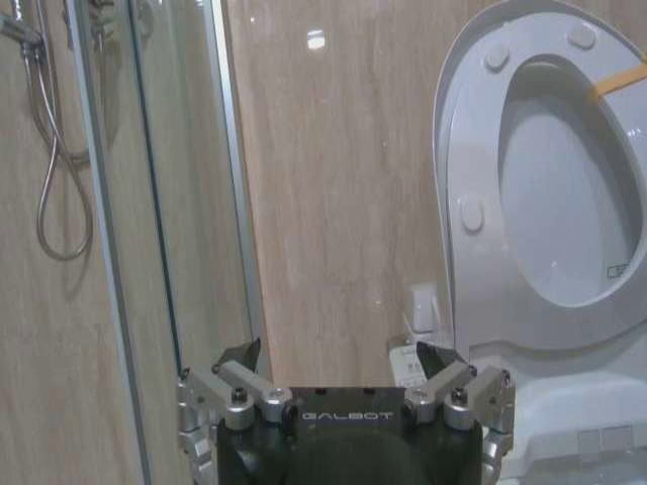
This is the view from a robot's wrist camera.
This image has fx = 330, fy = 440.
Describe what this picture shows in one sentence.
A robot gripper is in a bathroom with beige walls, facing a white toilet with its seat up, with a glass shower enclosure and a shower hose to the left.
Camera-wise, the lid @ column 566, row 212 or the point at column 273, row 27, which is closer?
The lid @ column 566, row 212
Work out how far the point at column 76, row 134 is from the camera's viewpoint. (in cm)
87.1 centimeters
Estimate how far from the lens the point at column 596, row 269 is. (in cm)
55.0 centimeters
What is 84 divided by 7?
12
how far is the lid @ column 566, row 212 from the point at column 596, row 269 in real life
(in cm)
8.6 centimeters
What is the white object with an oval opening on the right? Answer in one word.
Toilet
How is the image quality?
Somewhat soft and grainy
